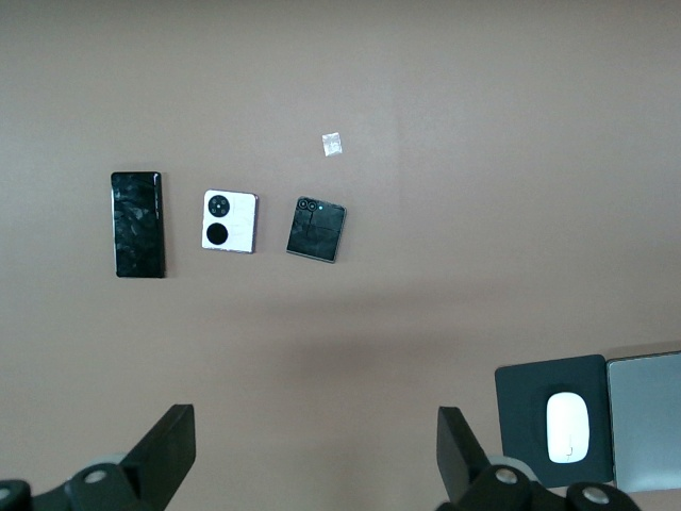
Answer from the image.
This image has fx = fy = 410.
Along the viewing direction, how far away is the slab at pixel (x=139, y=224)?
A) 61 cm
B) 105 cm
A)
How far is it from the slab at pixel (x=139, y=224) over to the closed grey laptop at pixel (x=644, y=421)?
A) 153 cm
B) 80 cm
B)
I'd like to know the distance between the spot at pixel (x=443, y=340) and the white mouse at pixel (x=566, y=427).
A) 37 cm
B) 22 cm
B)
the depth at the white mouse at pixel (x=566, y=427)?
A) 89 cm
B) 61 cm
B)
i need the depth for the closed grey laptop at pixel (x=644, y=421)
A) 61 cm
B) 28 cm
A)
Guess how far the spot at pixel (x=443, y=340) is from the lens.
A) 14 cm
B) 30 cm
C) 7 cm
D) 62 cm
D)
How far is the spot at pixel (x=592, y=364) located from the spot at pixel (x=327, y=378)?
A) 39 cm
B) 19 cm
A)
